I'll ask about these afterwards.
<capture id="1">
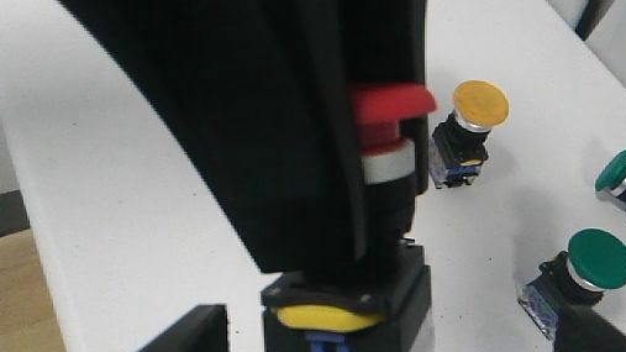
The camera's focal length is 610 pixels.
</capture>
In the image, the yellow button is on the right.
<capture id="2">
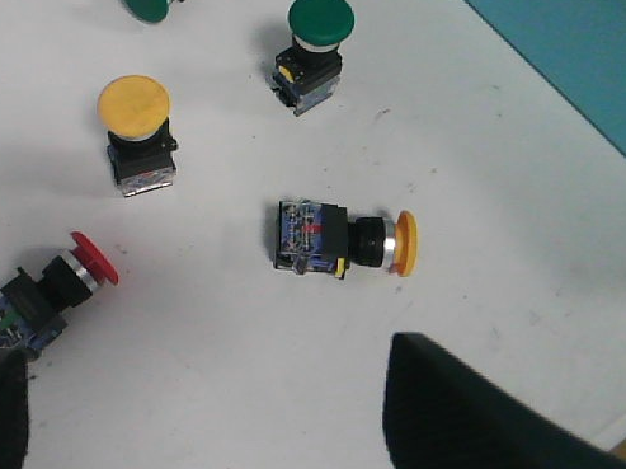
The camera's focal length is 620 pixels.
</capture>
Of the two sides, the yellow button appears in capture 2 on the left.
